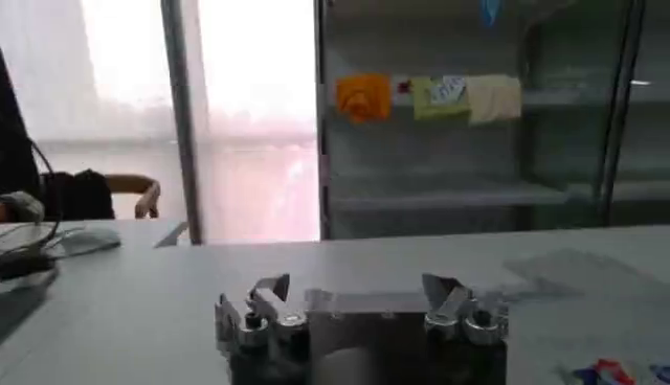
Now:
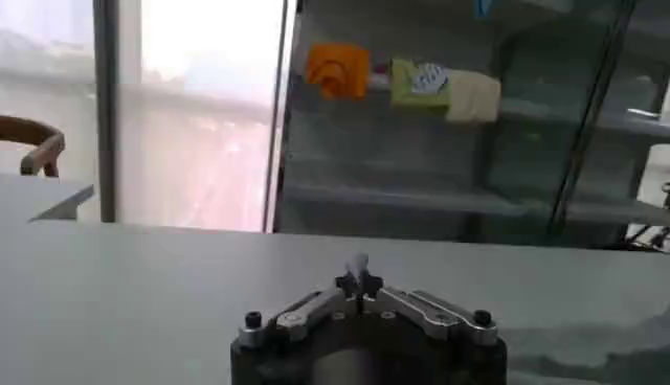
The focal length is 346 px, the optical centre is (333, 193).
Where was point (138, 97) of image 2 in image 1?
[209, 141]
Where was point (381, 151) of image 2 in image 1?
[420, 157]
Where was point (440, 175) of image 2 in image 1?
[482, 172]
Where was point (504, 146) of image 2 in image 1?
[542, 136]
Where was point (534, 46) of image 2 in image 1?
[557, 35]
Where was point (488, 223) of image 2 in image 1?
[538, 213]
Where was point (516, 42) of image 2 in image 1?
[541, 33]
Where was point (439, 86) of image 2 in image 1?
[458, 94]
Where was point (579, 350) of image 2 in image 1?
[540, 307]
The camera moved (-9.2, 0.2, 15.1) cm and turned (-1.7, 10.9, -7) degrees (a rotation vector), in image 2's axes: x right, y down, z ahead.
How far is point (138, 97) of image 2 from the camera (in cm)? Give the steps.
Match in image 1: (209, 141)
Lens distortion: small
With the camera's turn undone = (209, 141) rotated by (1.7, -10.9, 7) degrees = (136, 105)
Disparity in y = 105 − 97 = 8 px, too small to triangulate
Depth by eye ≈ 144.9 cm
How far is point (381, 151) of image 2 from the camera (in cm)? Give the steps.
Match in image 1: (420, 157)
Lens distortion: small
With the camera's turn undone = (420, 157) rotated by (1.7, -10.9, 7) degrees = (357, 154)
Disparity in x = 357 − 381 = -24 px
Pixels from centre = 357 − 333 = 24 px
Depth = (focal length × move right − pixels from centre × move ahead) / disparity = (346 × (-9.2) − 24 × 15.1) / (-24) = (-3183.2 − 362.4) / (-24) = -3545.6 / (-24) = 147.7 cm
